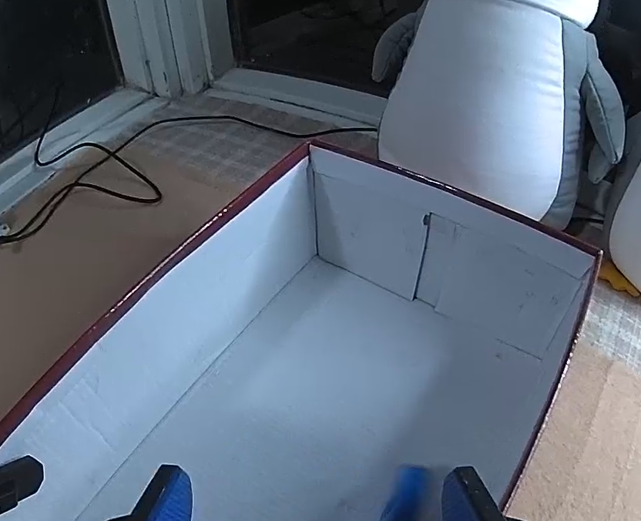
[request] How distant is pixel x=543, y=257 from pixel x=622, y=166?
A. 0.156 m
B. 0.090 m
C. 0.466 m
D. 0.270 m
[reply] A. 0.156 m
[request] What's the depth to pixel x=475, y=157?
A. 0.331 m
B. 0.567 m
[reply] A. 0.331 m
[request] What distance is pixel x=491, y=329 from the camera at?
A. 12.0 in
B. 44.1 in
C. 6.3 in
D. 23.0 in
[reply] A. 12.0 in
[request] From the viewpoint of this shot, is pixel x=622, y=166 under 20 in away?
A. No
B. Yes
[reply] B. Yes
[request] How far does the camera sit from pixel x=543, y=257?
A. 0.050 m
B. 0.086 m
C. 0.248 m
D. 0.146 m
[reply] C. 0.248 m
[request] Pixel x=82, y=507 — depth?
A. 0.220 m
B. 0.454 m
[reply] A. 0.220 m
